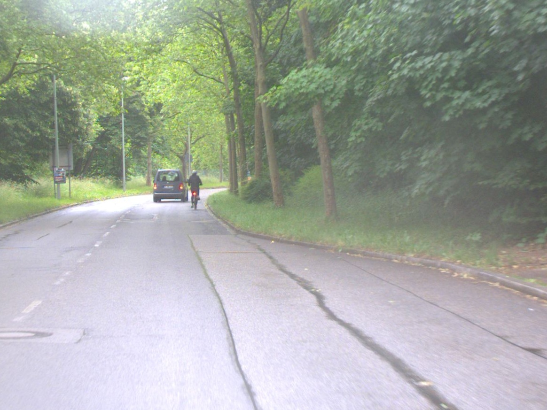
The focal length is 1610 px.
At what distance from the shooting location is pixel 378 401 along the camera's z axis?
11155mm

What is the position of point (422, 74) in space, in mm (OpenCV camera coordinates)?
(2332, -2040, 25406)

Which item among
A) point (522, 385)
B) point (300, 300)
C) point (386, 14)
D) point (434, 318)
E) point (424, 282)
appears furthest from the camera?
point (386, 14)

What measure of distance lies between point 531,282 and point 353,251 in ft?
37.4

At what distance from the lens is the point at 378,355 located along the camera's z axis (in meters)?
14.0

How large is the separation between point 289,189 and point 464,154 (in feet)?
76.6

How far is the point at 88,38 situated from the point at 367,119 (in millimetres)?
30659

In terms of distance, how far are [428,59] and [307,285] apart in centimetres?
666

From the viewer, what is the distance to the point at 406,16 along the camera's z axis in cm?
2646

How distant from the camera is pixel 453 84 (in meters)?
25.4

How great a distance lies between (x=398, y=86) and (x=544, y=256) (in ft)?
14.8

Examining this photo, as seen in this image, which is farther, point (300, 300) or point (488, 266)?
point (488, 266)

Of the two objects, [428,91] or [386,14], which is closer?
[428,91]

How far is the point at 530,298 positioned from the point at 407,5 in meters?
8.36

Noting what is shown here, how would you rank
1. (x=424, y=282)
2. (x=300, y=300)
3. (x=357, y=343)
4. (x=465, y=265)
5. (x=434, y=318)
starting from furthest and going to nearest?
1. (x=465, y=265)
2. (x=424, y=282)
3. (x=300, y=300)
4. (x=434, y=318)
5. (x=357, y=343)

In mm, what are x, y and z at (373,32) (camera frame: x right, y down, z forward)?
(1659, -2848, 26870)

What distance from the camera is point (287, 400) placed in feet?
36.3

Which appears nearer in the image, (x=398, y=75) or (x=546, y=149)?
(x=546, y=149)

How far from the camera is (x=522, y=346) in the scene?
14.4 m

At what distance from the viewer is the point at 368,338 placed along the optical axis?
15.5 meters

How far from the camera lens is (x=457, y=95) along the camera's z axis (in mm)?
25189

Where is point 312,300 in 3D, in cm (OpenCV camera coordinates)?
(49, 118, 2017)

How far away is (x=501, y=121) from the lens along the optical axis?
25036 millimetres
